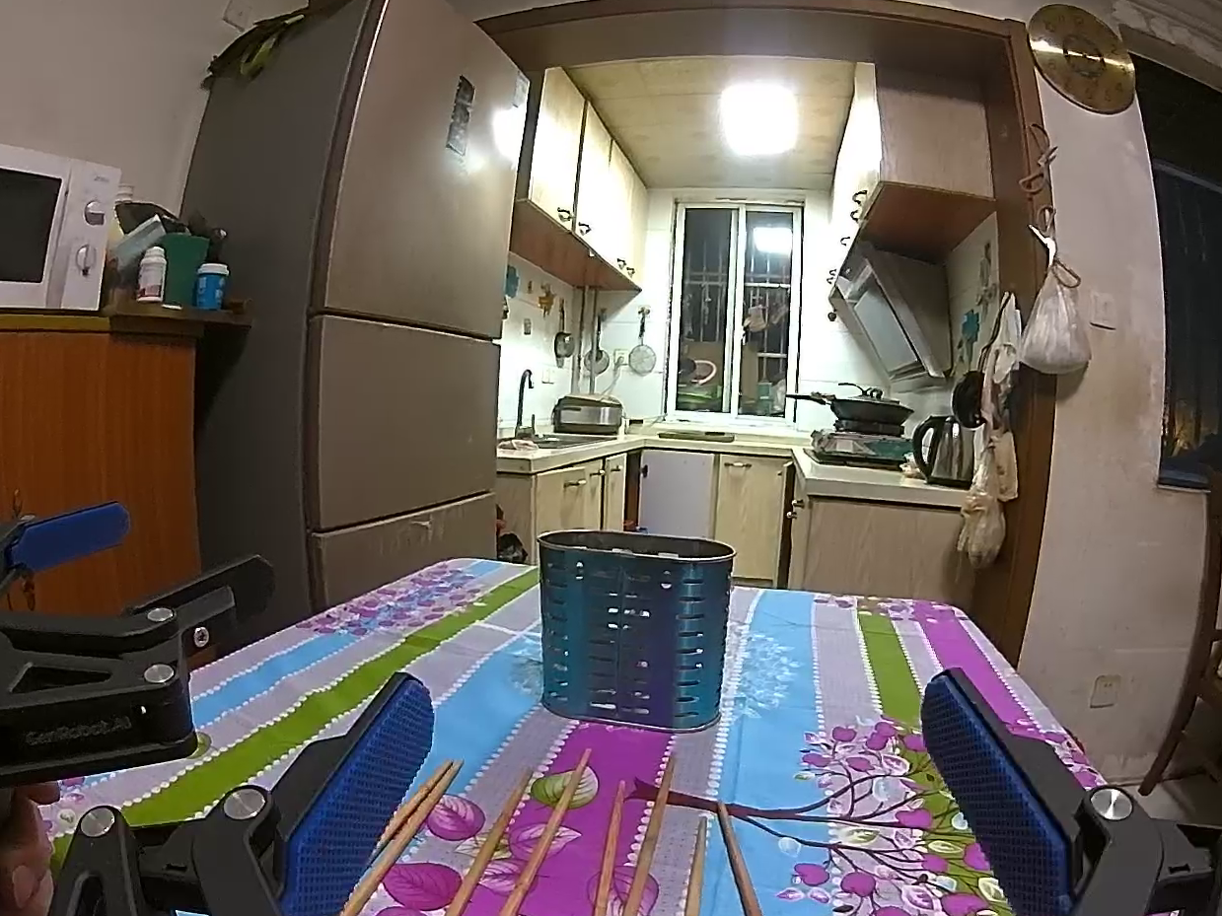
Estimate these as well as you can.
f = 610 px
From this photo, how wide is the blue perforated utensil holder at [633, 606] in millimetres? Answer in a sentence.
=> The real width of the blue perforated utensil holder at [633, 606] is roughly 141 mm.
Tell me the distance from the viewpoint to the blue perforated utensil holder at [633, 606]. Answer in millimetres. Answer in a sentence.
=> Judging by eye, the blue perforated utensil holder at [633, 606] is 437 mm from the camera.
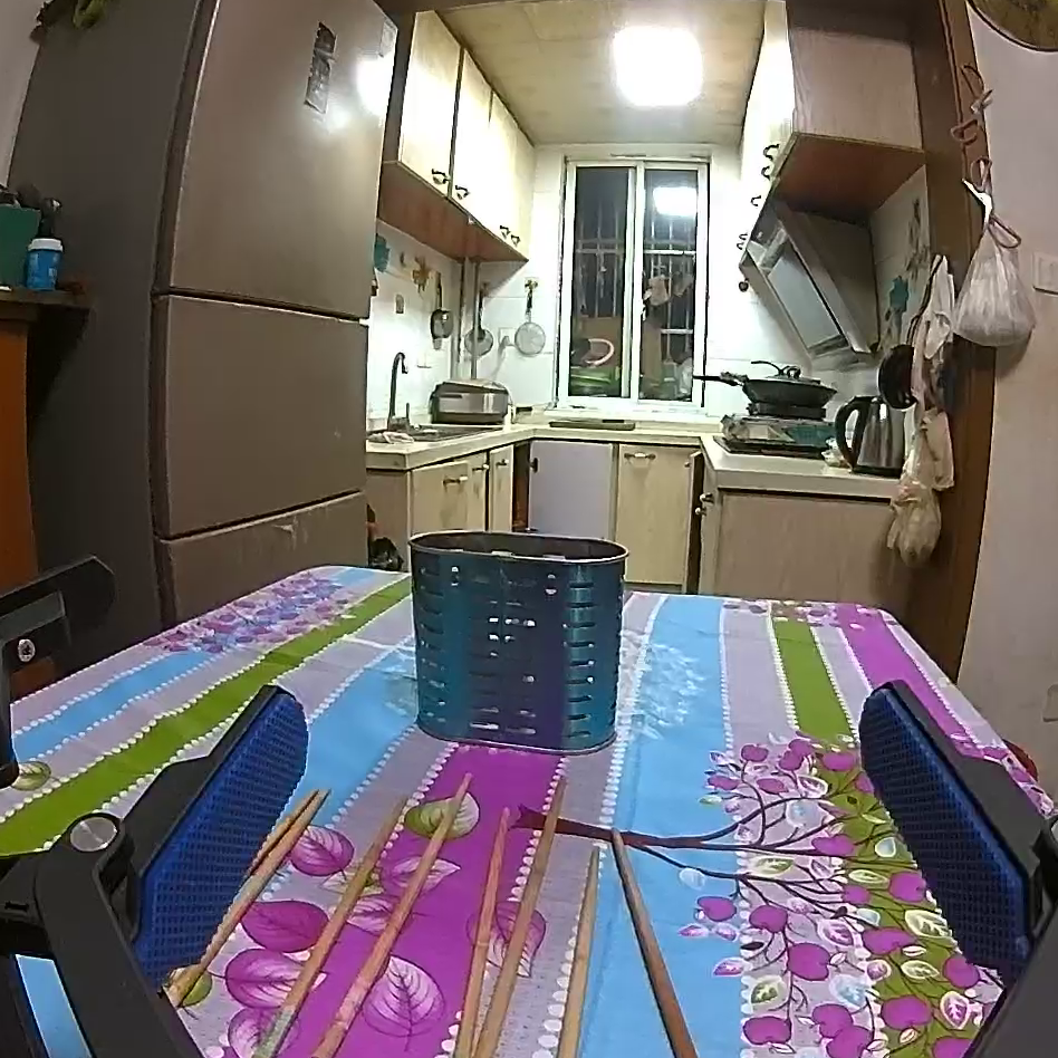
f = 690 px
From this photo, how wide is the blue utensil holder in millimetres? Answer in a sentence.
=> The real width of the blue utensil holder is roughly 142 mm.
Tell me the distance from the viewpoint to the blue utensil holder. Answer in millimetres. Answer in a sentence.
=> Judging by eye, the blue utensil holder is 444 mm from the camera.
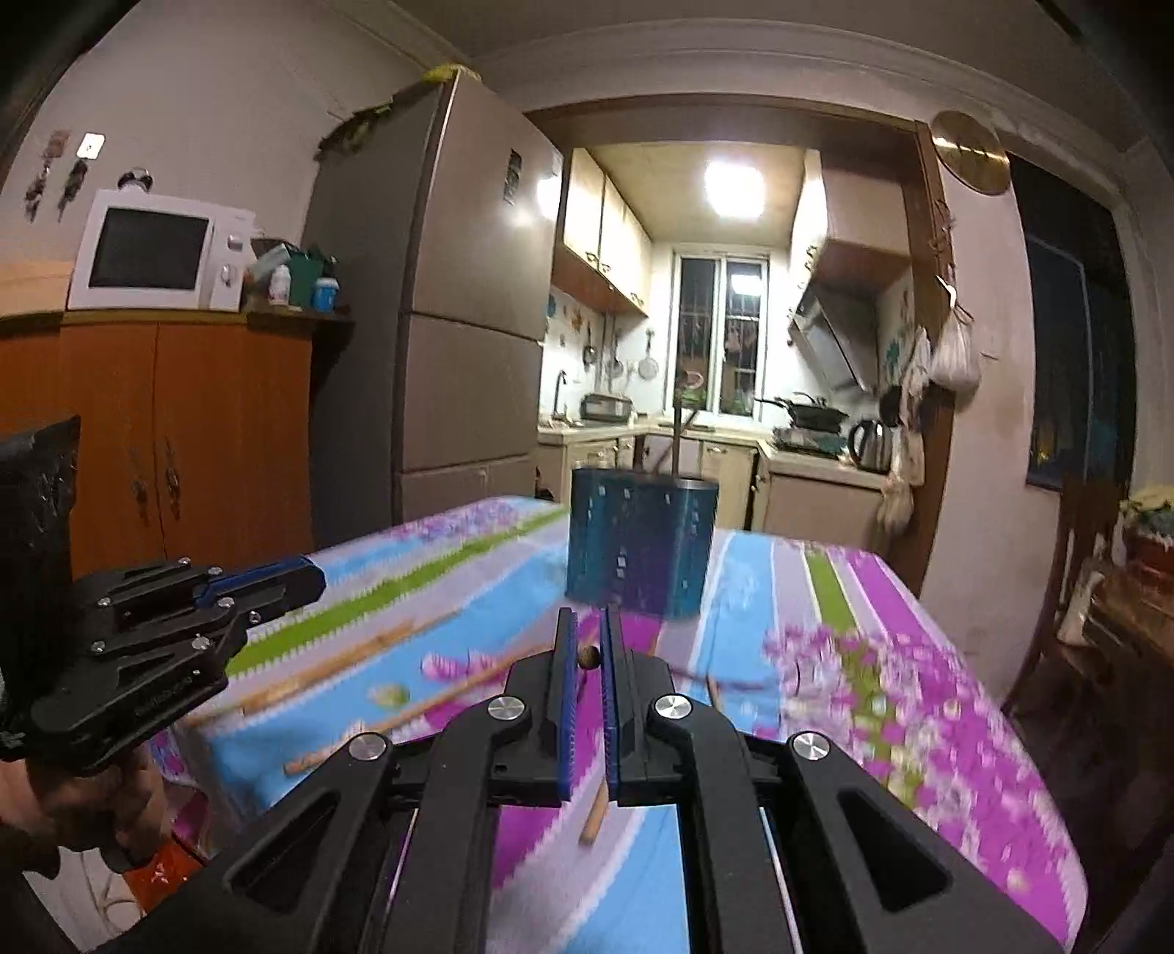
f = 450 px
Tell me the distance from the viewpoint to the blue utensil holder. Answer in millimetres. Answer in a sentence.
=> Judging by eye, the blue utensil holder is 430 mm from the camera.
